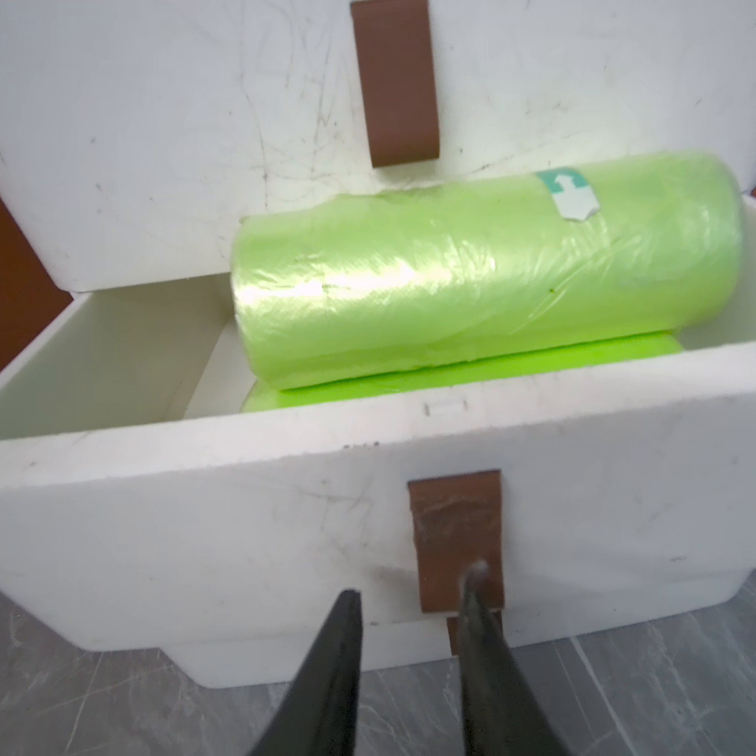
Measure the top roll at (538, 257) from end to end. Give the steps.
Real size ≈ 13.1 cm
Edges: (235, 304), (741, 227)
Size in pixels = √((741 − 235)² + (304 − 227)²) = 512 px
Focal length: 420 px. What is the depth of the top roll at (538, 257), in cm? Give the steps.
Distance = focal length × real size ÷ size in pixels = 420 × 13.1 ÷ 512 = 10.7 cm
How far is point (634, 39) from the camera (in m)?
0.123
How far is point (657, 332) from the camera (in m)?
0.127
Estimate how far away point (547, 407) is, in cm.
9.0
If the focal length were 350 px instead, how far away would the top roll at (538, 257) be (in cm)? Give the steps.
Distance = focal length × real size ÷ size in pixels = 350 × 13.1 ÷ 512 = 9.0 cm
